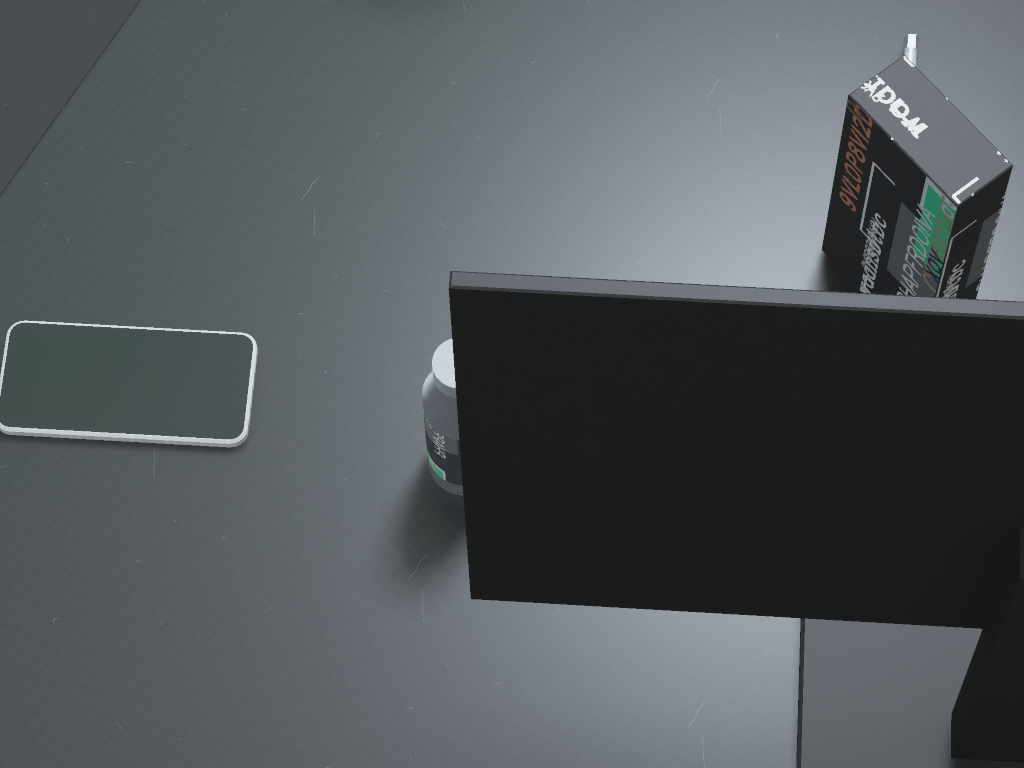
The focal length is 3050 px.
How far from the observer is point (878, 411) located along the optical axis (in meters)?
1.308

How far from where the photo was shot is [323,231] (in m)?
1.795

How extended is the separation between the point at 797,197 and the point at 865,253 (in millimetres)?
83

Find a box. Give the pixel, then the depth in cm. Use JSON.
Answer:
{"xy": [913, 190], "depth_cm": 162.6}

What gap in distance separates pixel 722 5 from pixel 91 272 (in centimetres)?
41.5

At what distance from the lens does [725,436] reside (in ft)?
4.405

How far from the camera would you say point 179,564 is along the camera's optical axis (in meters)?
1.708

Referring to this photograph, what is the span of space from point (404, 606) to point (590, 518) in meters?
0.280

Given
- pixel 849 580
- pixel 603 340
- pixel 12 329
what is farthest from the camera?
pixel 12 329

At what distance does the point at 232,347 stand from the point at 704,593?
0.371 metres

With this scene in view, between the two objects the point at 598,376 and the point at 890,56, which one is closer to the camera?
the point at 598,376

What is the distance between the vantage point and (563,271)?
178.2 cm

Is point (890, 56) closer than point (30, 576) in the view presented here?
No

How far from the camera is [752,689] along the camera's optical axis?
65.85 inches

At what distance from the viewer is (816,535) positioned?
56.68 inches

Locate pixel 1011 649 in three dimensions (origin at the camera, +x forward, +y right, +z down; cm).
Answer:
(148.6, 24.3, 12.9)

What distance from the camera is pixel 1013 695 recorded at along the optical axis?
1546 mm

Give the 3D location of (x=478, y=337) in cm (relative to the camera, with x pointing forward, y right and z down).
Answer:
(126.8, -1.4, -1.9)
